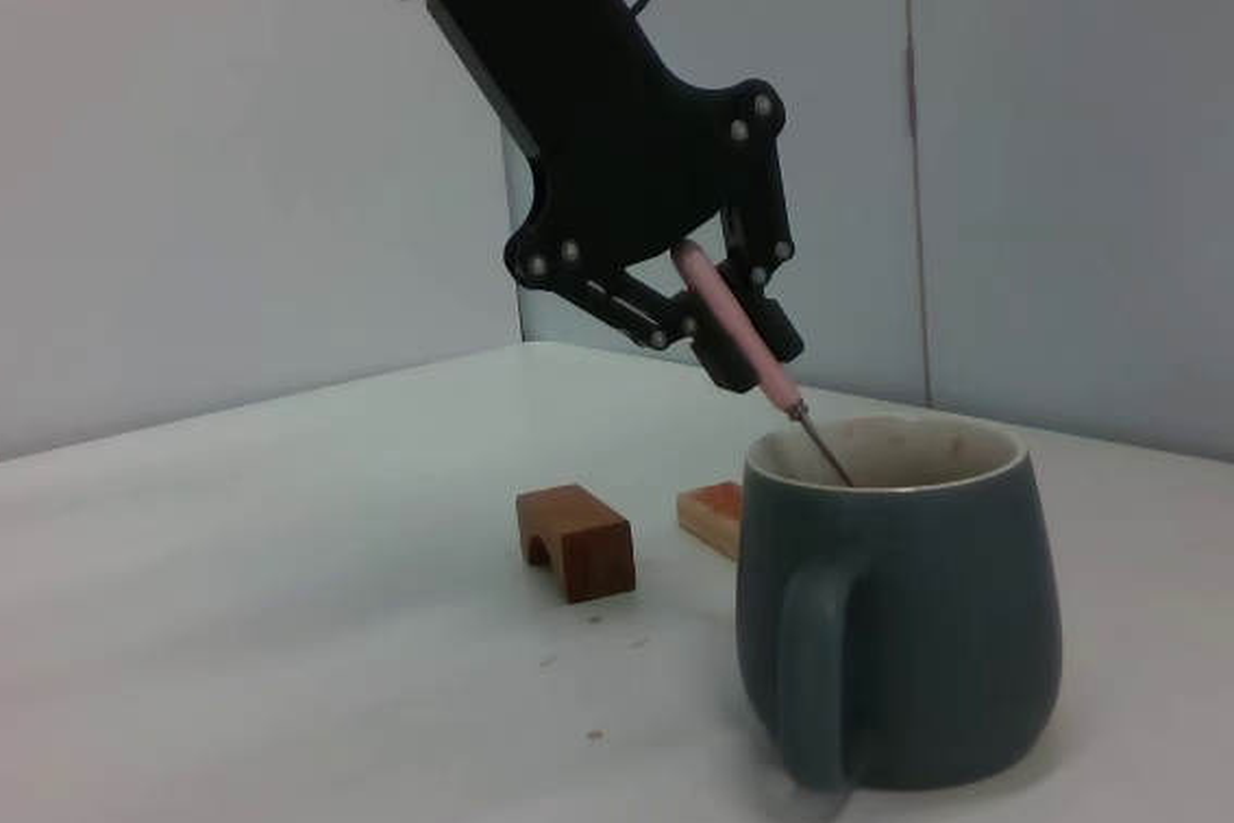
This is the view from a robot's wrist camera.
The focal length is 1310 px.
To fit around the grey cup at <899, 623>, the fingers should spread 8.7 cm.
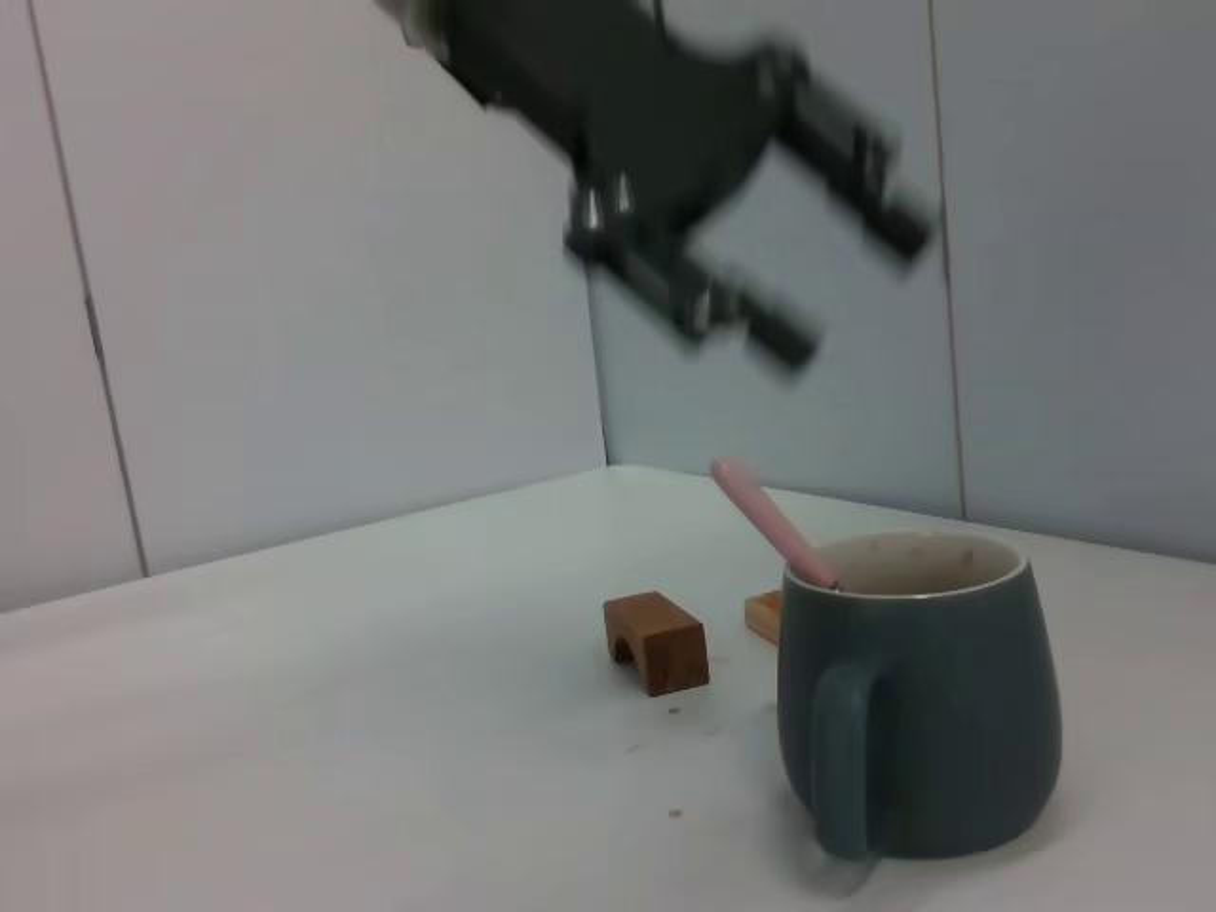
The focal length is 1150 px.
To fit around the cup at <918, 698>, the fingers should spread 8.7 cm.
